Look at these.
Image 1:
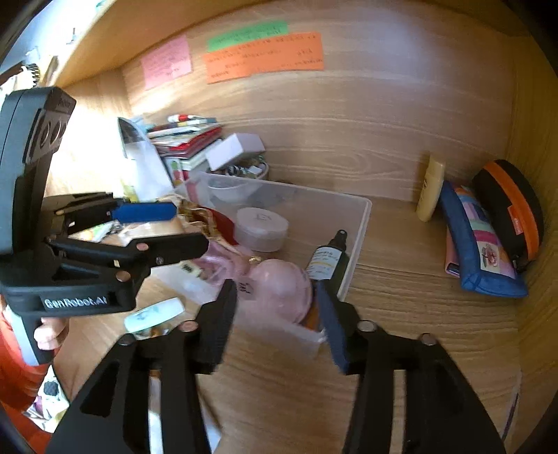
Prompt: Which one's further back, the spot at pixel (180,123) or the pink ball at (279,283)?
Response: That would be the spot at pixel (180,123).

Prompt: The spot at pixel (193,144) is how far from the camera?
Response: Maybe 29.5 cm.

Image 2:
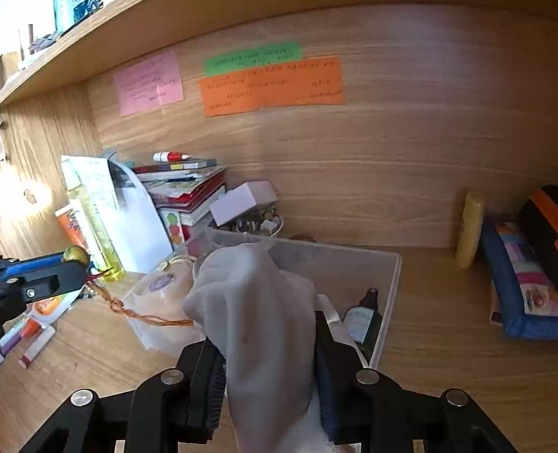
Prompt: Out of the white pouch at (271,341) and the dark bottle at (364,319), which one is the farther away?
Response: The dark bottle is the farther one.

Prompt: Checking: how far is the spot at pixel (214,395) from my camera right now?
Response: Roughly 7.0 cm.

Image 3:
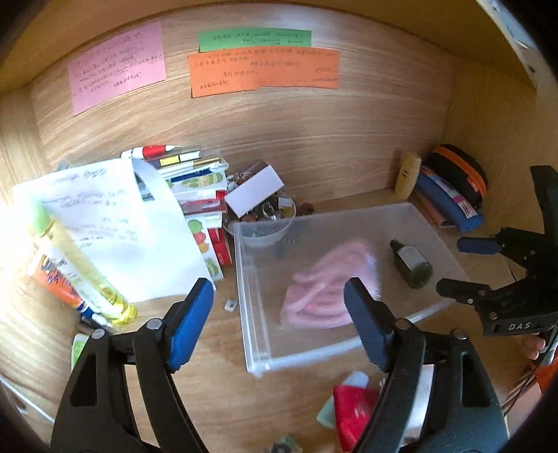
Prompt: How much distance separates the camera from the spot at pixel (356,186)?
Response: Its depth is about 40.7 cm.

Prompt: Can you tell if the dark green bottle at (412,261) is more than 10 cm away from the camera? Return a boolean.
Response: True

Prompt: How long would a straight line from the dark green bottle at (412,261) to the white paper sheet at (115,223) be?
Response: My estimate is 31.7 cm.

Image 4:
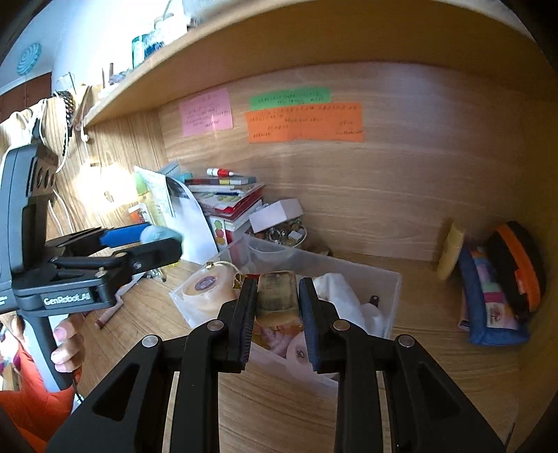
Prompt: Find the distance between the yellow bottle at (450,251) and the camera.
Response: 25.8 cm from the camera.

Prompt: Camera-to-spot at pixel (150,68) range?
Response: Close to 14.5 cm.

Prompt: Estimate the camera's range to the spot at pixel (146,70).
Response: I'd say 14.7 cm.

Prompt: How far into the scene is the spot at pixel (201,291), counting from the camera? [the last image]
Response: The camera is 22.9 cm from the spot at pixel (201,291).

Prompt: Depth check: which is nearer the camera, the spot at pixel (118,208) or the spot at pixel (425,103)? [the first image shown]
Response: The spot at pixel (118,208) is closest.

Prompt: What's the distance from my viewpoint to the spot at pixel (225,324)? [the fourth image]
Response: The depth is 7.5 cm.

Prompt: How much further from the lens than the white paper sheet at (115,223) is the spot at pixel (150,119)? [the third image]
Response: 9.9 cm more distance.

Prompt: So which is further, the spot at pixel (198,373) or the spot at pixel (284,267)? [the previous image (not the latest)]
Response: It would be the spot at pixel (284,267).

